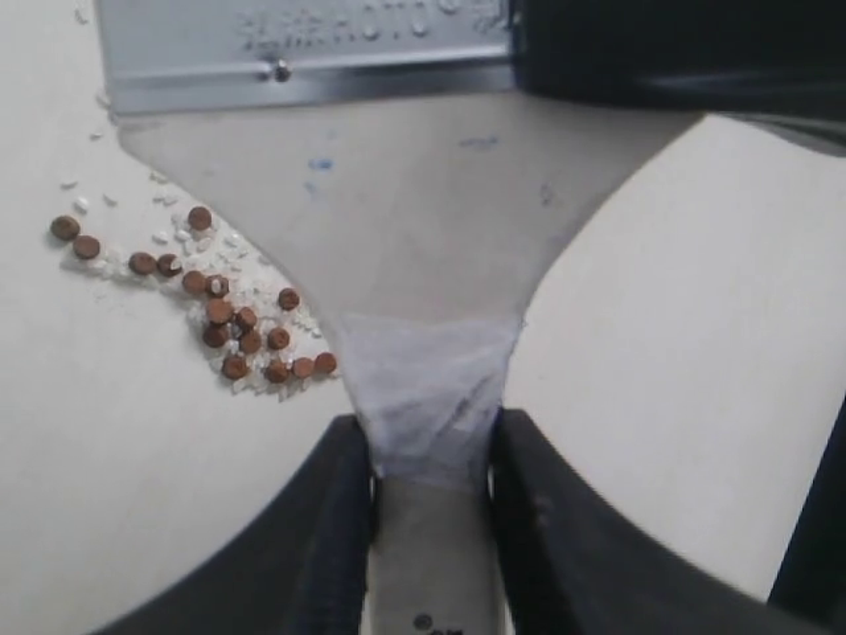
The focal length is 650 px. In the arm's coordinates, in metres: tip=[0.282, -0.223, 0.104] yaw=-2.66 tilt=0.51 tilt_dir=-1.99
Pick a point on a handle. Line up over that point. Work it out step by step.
Handle: pixel (432, 558)
Where the gripper would land: (429, 461)
Gap right in the image ~ -0.006 m
Gap up in the image ~ -0.010 m
Image right, in the arm's axes = (cos(yaw), sin(yaw)) = (cos(-2.66), sin(-2.66)) = (-0.886, -0.463)
Image up, in the arm's axes = (-sin(yaw), cos(yaw)) = (0.463, -0.886)
Move = gap right * image right + gap up * image up = -0.006 * (-0.886, -0.463) + (-0.010) * (0.463, -0.886) = (0.001, 0.012) m
Goal = tip + move = (0.282, -0.223) + (0.001, 0.012) = (0.283, -0.211) m
Distance to move = sqrt(0.001**2 + 0.012**2) = 0.012 m
Lined up before moving (within 0.02 m)? 0.012 < 0.02, so yes
